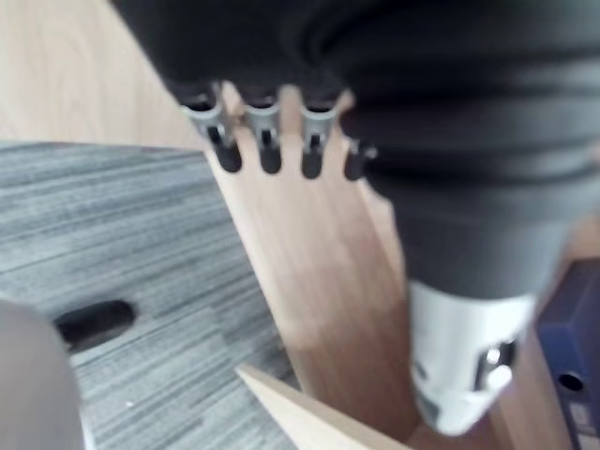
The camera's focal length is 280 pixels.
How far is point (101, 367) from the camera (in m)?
0.48
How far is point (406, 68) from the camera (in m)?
0.04
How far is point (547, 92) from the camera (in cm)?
3.0
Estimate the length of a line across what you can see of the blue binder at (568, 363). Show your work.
Actual size ~ 22.7 cm
Endpoints: (568, 270), (568, 427)
Size in the image = 427 - 270 = 157 px
